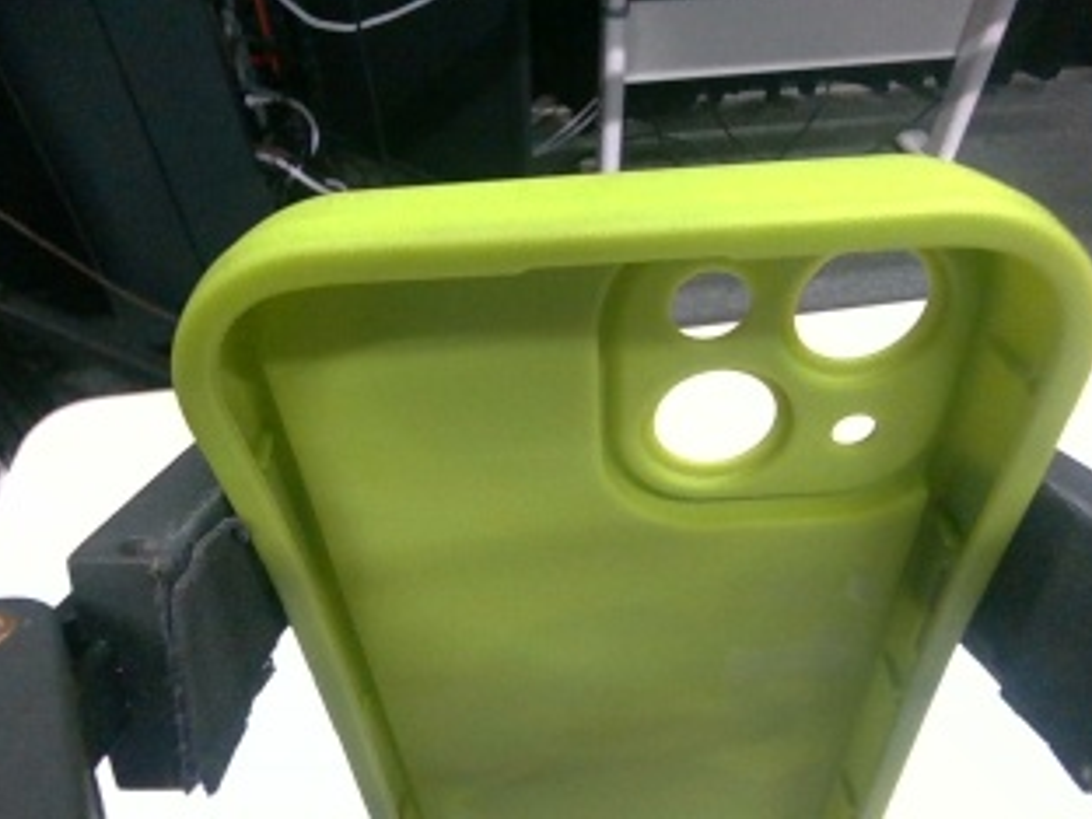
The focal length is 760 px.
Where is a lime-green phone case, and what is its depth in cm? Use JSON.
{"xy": [628, 631], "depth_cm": 9.1}
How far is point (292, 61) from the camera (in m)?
1.306
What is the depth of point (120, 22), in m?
0.882
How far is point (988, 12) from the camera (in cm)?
144.5
